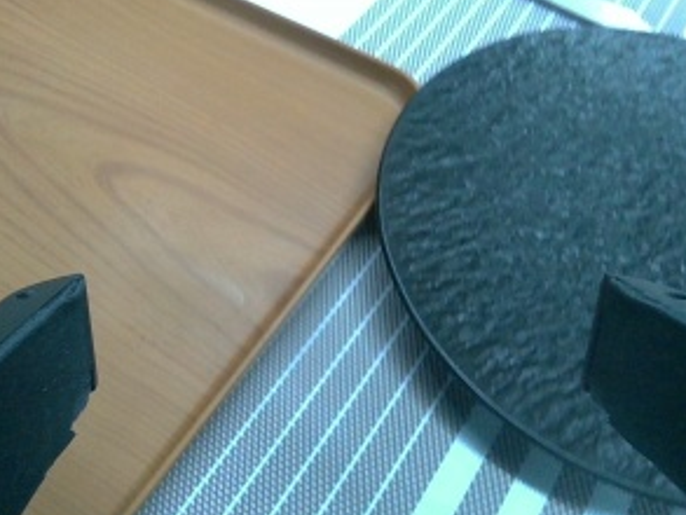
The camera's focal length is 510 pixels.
camera to the surface at (385,312) distance pls
Use inches. Return JSON.
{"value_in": 8.2}
The surface at (394,420) vs the surface at (5,202), which is nearer the lens? Return JSON.
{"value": "surface at (394,420)"}
Along the viewing direction, how far away is the surface at (345,263) in inches? Return JSON.
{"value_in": 8.5}
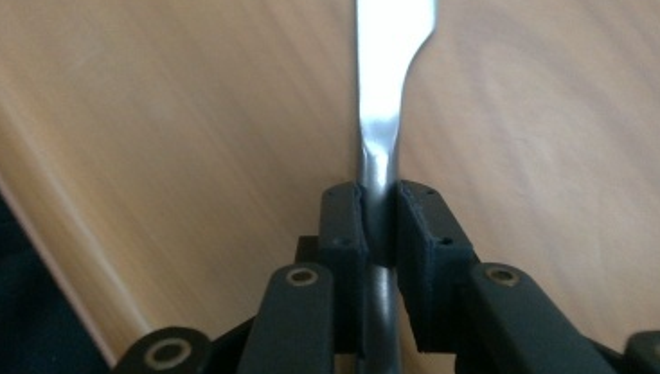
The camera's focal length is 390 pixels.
camera to the surface at (650,302) distance pls
Use inches. Return JSON.
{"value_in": 4.0}
The surface at (374,184) vs the surface at (234,153), which is nearer the lens? Return JSON.
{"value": "surface at (374,184)"}
Along the viewing direction, how far away is the surface at (409,123) in inches? Return JSON.
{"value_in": 4.1}
